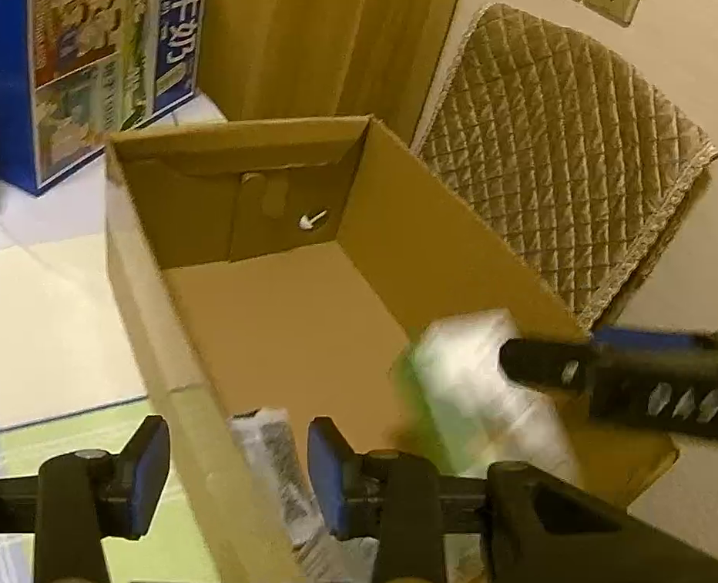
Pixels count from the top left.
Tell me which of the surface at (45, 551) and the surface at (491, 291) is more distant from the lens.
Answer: surface at (491, 291)
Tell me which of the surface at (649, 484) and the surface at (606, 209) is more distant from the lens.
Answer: surface at (606, 209)
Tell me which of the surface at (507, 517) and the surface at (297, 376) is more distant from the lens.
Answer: surface at (297, 376)
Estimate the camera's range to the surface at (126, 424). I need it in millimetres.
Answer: 339
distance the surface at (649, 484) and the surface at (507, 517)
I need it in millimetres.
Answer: 222
